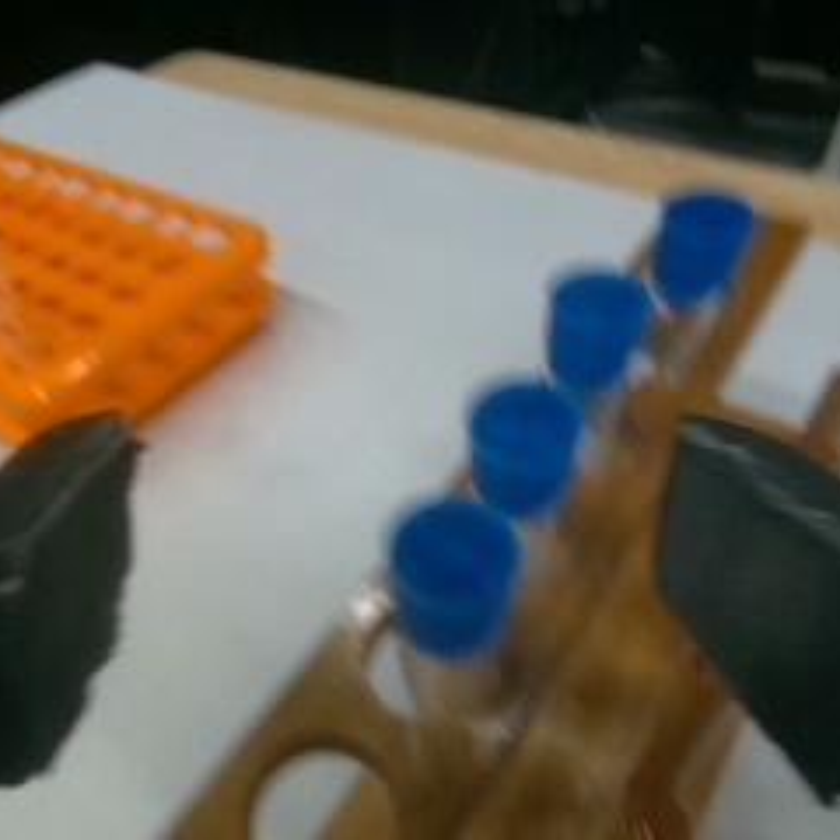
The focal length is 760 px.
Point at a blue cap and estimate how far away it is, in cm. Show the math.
Pixel: (456, 547)
Edge pixels: (455, 502), (455, 656)
Apparent size = 656 - 502 = 154 px
Actual size ≈ 1.9 cm
Depth = focal length * actual size / apparent size = 760 * 1.9 / 154 = 9.4 cm
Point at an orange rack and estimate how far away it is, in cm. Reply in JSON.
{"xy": [141, 288], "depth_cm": 29.2}
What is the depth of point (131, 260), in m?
0.301
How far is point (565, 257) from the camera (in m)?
0.351
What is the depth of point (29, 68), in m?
1.160
